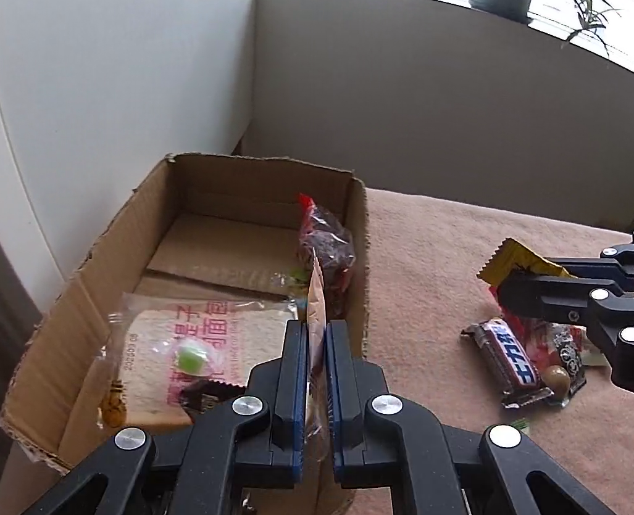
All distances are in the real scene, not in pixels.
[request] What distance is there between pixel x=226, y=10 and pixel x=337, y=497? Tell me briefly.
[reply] Around 59.3 centimetres, point to point.
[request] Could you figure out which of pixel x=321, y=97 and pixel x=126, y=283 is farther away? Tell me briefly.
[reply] Pixel x=321, y=97.
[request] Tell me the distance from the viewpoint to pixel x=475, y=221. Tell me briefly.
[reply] 37.0 centimetres.
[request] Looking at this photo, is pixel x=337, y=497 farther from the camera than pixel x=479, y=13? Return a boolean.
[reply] false
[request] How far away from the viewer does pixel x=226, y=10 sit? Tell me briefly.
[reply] 47.1 centimetres from the camera.
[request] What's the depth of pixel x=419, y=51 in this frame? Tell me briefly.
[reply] I'd estimate 64.4 centimetres.
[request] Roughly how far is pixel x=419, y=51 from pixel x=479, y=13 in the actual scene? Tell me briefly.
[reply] 15.0 centimetres
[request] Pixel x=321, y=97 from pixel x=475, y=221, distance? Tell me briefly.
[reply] Around 48.8 centimetres, point to point.
